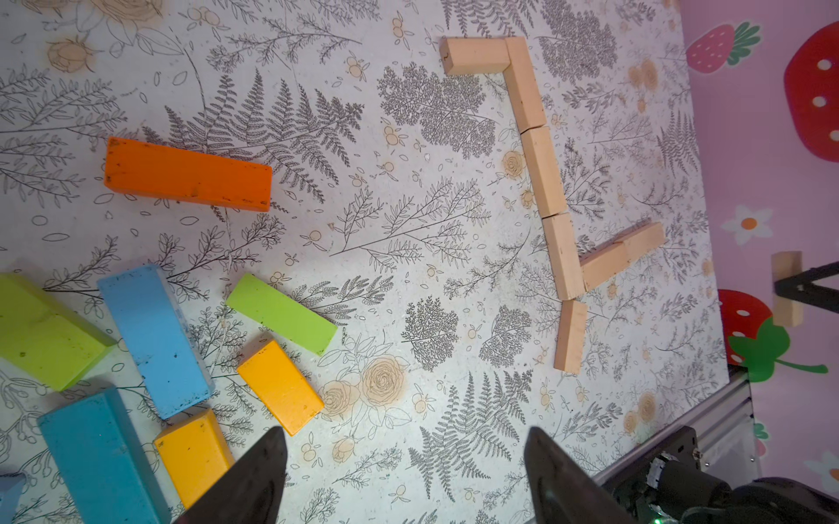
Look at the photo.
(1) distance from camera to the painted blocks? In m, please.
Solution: around 0.178 m
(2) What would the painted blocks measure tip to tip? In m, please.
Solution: around 0.086 m
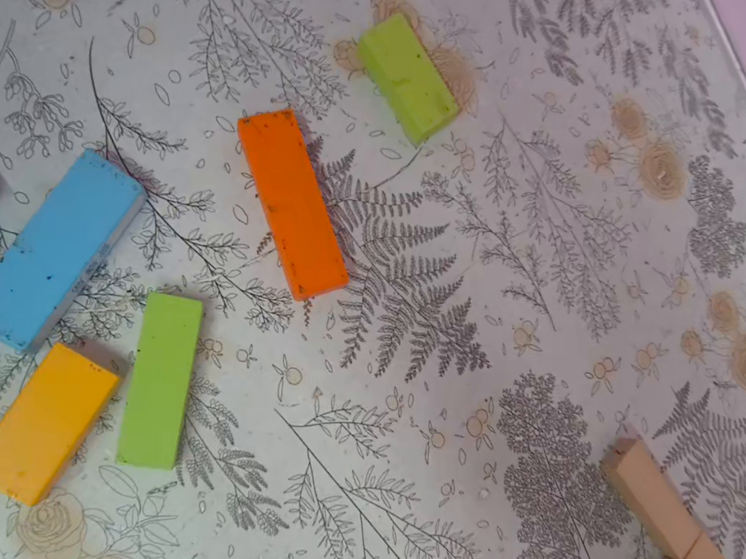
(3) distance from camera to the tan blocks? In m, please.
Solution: around 0.314 m
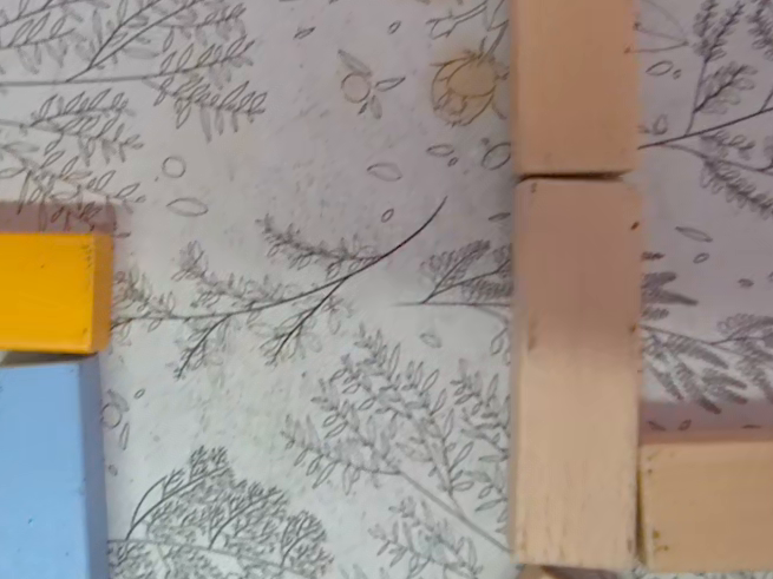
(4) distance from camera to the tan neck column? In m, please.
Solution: around 0.198 m
